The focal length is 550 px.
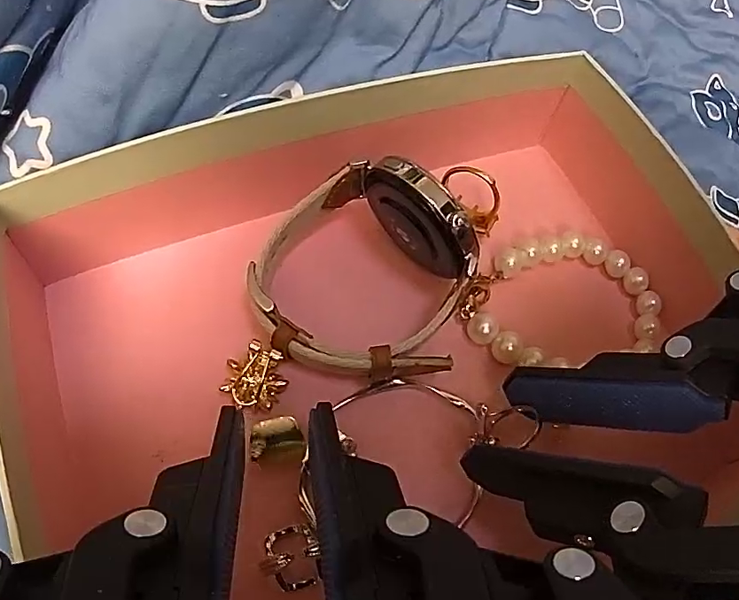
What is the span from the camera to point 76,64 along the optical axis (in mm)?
138

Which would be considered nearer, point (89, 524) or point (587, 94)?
point (89, 524)

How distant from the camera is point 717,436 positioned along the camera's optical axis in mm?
158

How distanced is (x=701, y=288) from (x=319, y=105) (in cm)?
13.4

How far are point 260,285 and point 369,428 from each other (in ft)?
0.163

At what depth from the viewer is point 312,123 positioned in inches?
5.72

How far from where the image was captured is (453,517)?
0.458ft

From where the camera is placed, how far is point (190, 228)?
0.161 m

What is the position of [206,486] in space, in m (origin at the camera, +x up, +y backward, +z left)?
(-0.033, -0.088, 0.027)

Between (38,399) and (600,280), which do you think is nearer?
(38,399)

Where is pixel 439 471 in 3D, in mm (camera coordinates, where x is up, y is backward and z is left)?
(-47, -145, -20)

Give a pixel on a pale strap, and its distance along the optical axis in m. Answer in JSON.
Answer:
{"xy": [269, 259], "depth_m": 0.150}

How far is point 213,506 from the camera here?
3.26 inches

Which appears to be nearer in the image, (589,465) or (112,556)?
(112,556)

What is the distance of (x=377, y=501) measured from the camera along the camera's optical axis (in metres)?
0.089

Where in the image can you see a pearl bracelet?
(624, 278)

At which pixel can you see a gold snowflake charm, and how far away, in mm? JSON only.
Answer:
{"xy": [250, 380], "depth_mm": 143}

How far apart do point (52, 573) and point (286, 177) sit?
127 millimetres

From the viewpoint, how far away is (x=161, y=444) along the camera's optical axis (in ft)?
0.447

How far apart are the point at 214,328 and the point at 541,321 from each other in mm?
103
